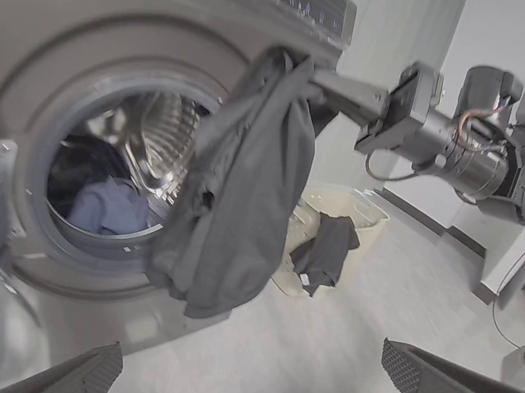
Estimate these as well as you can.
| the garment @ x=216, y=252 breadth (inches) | 4 |
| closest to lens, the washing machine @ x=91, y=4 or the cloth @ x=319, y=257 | washing machine |
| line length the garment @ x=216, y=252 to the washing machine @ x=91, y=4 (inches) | 11 |
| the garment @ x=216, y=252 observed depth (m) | 0.25 |
